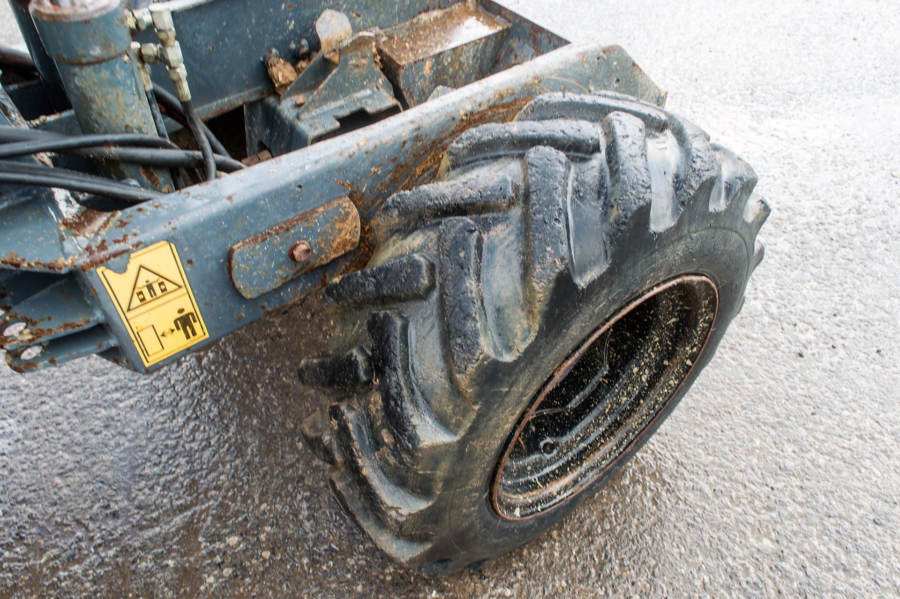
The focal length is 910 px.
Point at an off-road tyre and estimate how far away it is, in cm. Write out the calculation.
Pixel: (523, 314)
Edges: (350, 511), (688, 123)
Apparent size = √((688 − 350)² + (511 − 123)²) = 515 px
Real size ≈ 68.5 cm
Depth = focal length × real size / apparent size = 910 × 68.5 / 515 = 121.0 cm
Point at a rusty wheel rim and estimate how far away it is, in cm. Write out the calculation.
Pixel: (604, 397)
Edges: (499, 514), (710, 280)
Apparent size = √((710 − 499)² + (514 − 280)²) = 315 px
Real size ≈ 54.5 cm
Depth = focal length × real size / apparent size = 910 × 54.5 / 315 = 157.4 cm
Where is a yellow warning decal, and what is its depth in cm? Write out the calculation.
Pixel: (156, 303)
Edges: (136, 251), (176, 353)
Apparent size = √((176 − 136)² + (353 − 251)²) = 110 px
Real size ≈ 13.7 cm
Depth = focal length × real size / apparent size = 910 × 13.7 / 110 = 113.3 cm
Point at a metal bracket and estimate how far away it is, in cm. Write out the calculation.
Pixel: (293, 248)
Edges: (231, 279), (358, 214)
Apparent size = √((358 − 231)² + (279 − 214)²) = 143 px
Real size ≈ 19.1 cm
Depth = focal length × real size / apparent size = 910 × 19.1 / 143 = 121.5 cm
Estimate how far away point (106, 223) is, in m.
1.09
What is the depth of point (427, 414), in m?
1.16
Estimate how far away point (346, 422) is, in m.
1.22
